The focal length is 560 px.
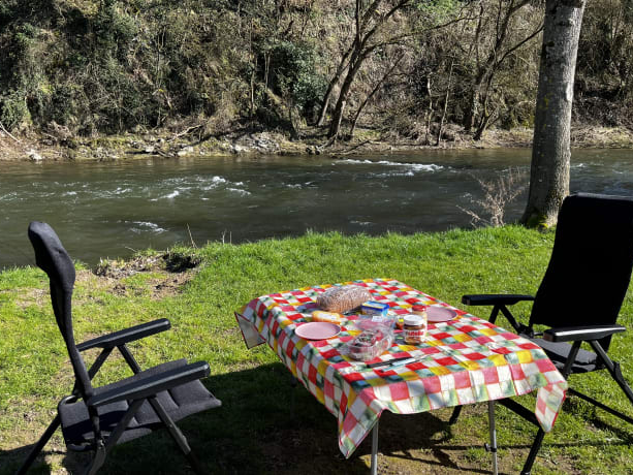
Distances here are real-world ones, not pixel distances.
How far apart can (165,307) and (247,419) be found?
2.43m

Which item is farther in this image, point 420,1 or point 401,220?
point 420,1

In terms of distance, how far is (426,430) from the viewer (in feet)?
11.7

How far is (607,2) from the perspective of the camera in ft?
89.1

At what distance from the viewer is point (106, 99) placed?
23.0 metres

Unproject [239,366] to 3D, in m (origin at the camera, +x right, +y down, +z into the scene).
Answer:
(-0.63, 1.04, 4.50)

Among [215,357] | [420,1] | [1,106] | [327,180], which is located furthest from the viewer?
[420,1]

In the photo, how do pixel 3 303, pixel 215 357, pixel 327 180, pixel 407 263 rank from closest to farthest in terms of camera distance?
pixel 215 357, pixel 3 303, pixel 407 263, pixel 327 180

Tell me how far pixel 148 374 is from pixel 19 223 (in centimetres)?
1009

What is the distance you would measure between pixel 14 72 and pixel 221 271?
20525 mm

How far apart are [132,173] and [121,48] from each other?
31.3 feet

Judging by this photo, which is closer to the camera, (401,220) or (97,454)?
(97,454)

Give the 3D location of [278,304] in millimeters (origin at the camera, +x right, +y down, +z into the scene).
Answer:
(-230, 402, 3349)

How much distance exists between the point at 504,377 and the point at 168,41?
25462mm

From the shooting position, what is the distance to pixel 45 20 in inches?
940

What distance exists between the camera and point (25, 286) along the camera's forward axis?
6.39 m

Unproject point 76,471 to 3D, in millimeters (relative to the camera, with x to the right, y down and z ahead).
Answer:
(-1378, 1346, 3191)

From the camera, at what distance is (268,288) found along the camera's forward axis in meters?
6.31

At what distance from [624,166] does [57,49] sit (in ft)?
74.0

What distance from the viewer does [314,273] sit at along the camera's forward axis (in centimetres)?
681

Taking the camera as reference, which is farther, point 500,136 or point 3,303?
point 500,136

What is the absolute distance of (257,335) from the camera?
3.72m

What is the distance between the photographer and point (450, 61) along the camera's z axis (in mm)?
26124
